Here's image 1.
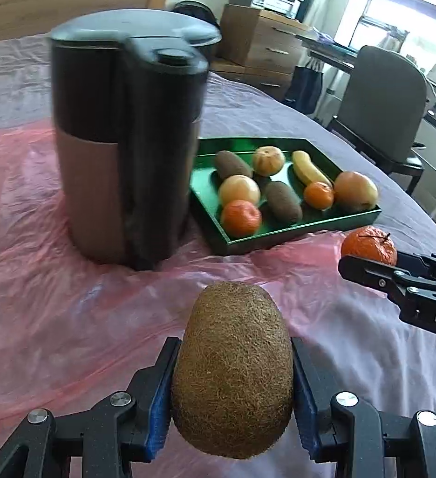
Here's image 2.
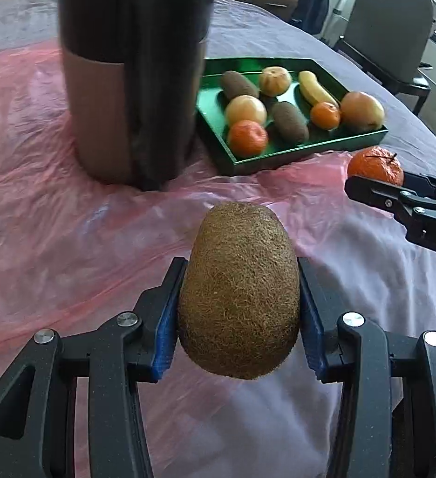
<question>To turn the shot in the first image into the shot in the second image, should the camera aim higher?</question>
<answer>no</answer>
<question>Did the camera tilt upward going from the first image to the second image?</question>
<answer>no</answer>
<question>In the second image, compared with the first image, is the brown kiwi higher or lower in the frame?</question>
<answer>higher</answer>
